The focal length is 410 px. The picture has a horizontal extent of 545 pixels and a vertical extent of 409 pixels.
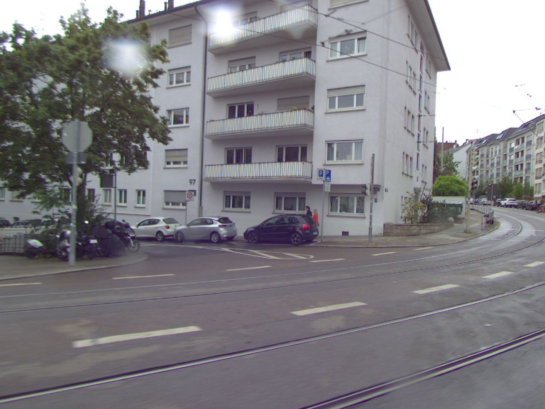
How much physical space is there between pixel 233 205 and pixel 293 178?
4607 millimetres

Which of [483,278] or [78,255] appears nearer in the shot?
[483,278]

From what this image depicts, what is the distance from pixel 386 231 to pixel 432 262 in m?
10.9

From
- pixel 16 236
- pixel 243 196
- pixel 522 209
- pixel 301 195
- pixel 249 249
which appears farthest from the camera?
pixel 522 209

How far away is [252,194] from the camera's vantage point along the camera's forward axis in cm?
2665

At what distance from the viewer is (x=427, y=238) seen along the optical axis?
2029 cm

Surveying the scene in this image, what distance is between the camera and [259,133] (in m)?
26.5

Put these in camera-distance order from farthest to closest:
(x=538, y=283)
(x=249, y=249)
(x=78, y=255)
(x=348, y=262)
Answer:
(x=249, y=249) > (x=78, y=255) > (x=348, y=262) > (x=538, y=283)

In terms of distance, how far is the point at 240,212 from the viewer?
27.0 m

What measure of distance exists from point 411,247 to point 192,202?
16.3 metres

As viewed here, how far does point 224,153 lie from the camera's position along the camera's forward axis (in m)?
27.9

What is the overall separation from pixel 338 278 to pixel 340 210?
49.0 feet

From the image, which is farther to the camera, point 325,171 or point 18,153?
point 325,171

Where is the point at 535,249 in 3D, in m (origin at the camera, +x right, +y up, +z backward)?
(9.92, -1.62, -16.18)

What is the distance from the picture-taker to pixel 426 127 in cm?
3560

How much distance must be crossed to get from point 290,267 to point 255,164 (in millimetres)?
14846

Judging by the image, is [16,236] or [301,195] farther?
[301,195]

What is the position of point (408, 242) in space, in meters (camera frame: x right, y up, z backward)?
(6.14, -1.65, -19.09)

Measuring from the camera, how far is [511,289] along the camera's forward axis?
827 cm

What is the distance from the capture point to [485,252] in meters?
15.4

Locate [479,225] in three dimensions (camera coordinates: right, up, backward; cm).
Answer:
(1299, -129, -2680)

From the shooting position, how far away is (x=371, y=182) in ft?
75.6

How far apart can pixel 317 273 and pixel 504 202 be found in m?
77.6
